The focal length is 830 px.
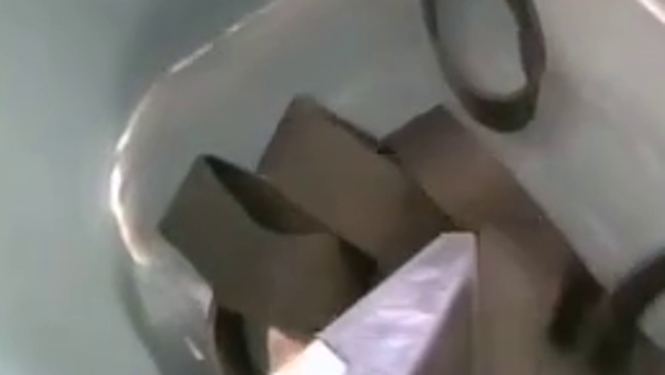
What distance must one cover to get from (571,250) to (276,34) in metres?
0.09

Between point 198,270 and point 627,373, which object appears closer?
point 627,373

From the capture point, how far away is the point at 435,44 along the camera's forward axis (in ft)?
0.68

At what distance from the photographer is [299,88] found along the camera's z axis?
0.699 feet

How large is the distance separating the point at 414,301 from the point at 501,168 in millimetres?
105

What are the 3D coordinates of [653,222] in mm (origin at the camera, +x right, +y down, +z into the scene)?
(75, 9, 187)

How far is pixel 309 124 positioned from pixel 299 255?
2.9cm

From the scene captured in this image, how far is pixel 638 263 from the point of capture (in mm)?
182

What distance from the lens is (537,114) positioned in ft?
0.65

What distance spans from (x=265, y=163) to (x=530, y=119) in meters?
0.06

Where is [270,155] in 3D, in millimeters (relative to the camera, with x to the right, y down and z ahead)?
(-13, -7, 193)

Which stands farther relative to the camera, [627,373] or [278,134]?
[278,134]

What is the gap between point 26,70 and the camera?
18.8 centimetres

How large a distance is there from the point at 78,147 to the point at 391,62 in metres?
0.07

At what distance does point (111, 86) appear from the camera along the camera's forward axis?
0.686 ft

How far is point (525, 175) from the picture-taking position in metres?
0.20

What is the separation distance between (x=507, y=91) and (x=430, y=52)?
0.073 feet

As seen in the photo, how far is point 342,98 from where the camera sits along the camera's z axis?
0.21 m

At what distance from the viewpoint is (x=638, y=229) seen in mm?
187

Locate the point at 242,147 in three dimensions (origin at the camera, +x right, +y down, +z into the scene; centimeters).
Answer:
(-2.0, -1.0, 21.0)
